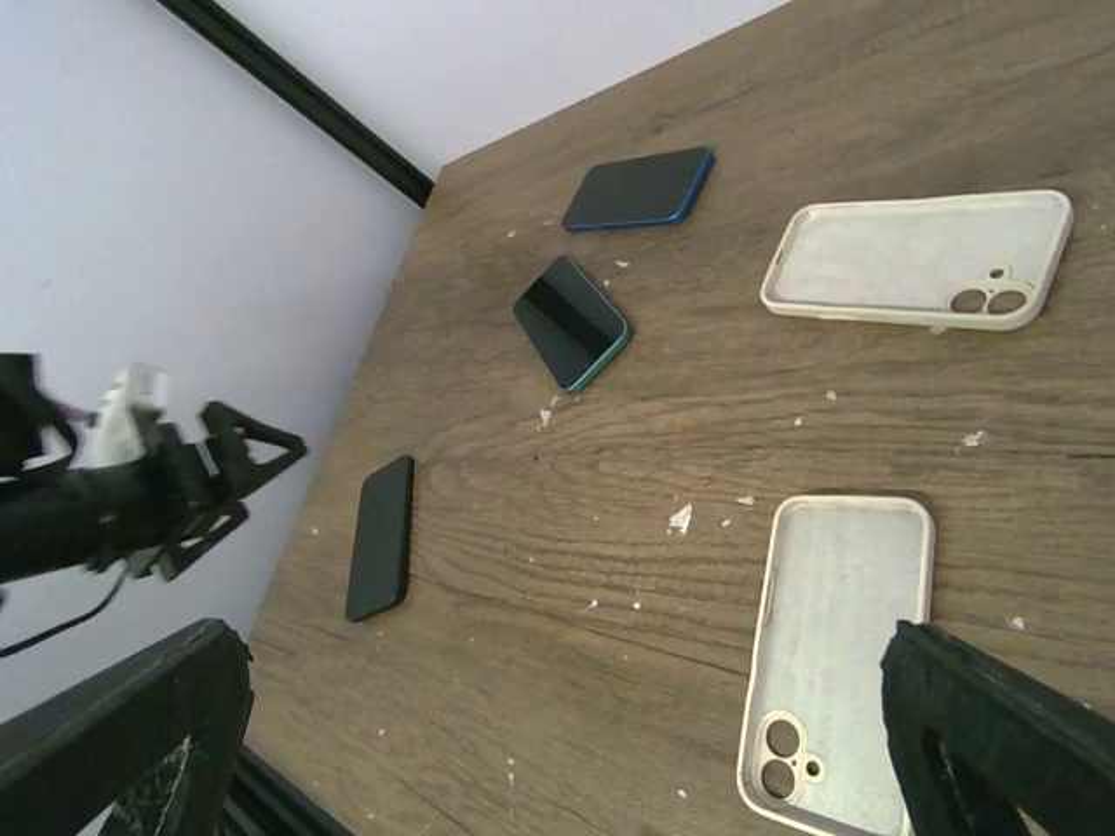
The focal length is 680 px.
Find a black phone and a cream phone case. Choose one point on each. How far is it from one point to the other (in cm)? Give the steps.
Black phone: pixel (575, 326), depth: about 54.6 cm
Cream phone case: pixel (969, 260), depth: about 35.4 cm
Difference in the image plane: about 20.1 cm
Depth difference = 54.6 - 35.4 = 19.2 cm
Distance = sqrt(difference in the image plane^2 + depth difference^2) = sqrt(20.1^2 + 19.2^2) = 27.8 cm
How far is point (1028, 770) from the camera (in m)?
0.066
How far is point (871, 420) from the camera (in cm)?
35.7
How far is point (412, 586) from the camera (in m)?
0.560
